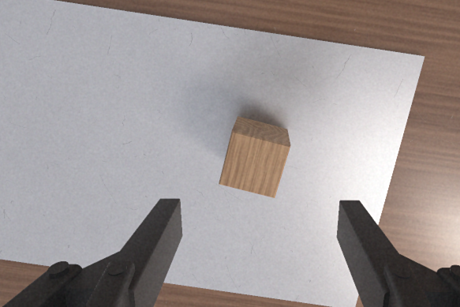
the cube vs point 126,170 nearest fingers ... the cube
left or right from the fingertips to point 56,234 ... left
point 56,234 ahead of fingertips along the tool axis ... 110 millimeters
point 56,234 up/down from approach axis (gripper frame) ... down 85 millimeters
